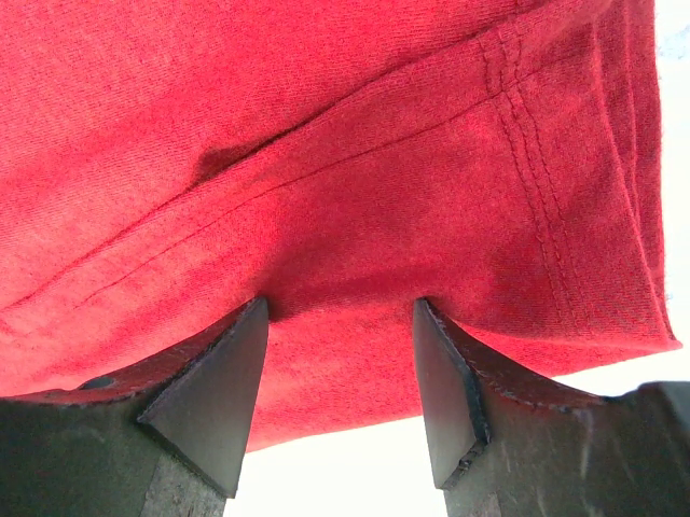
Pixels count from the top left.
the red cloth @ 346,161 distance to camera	119 mm
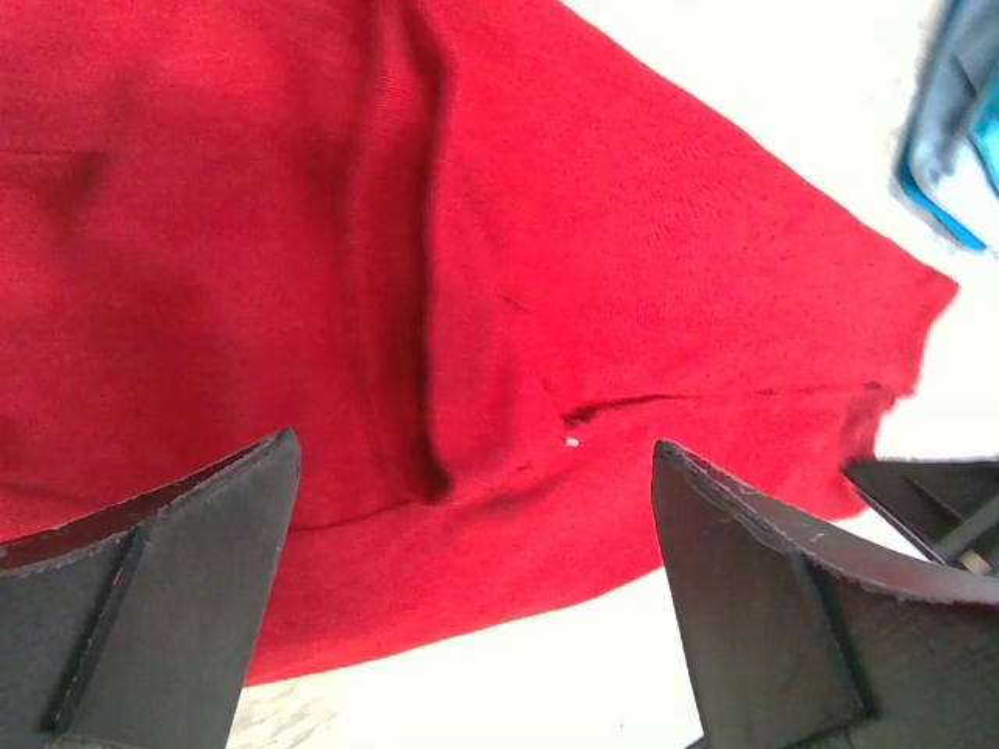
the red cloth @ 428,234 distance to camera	195 mm
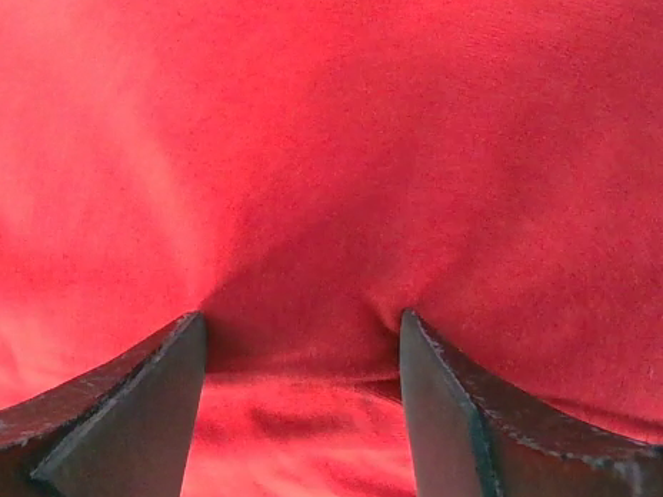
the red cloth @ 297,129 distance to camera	137 mm
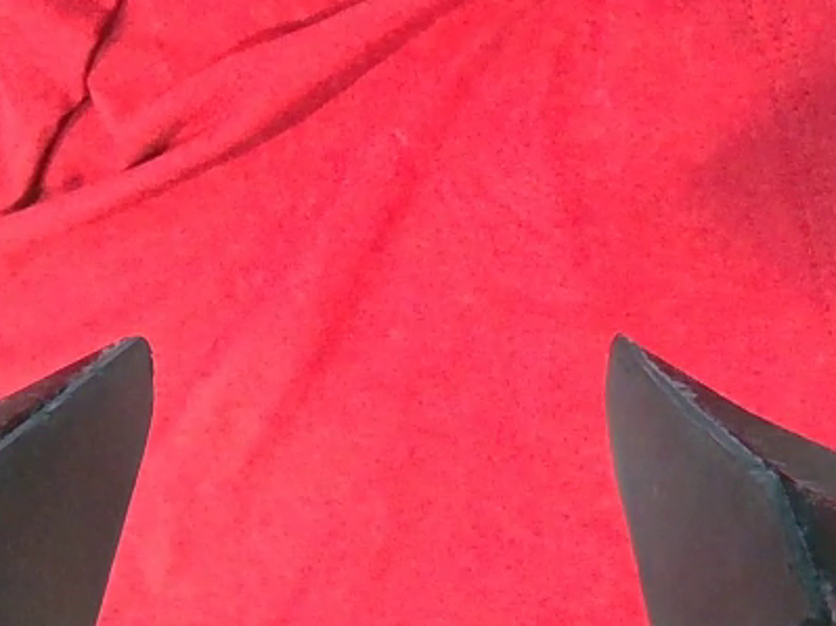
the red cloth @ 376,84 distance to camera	241 mm
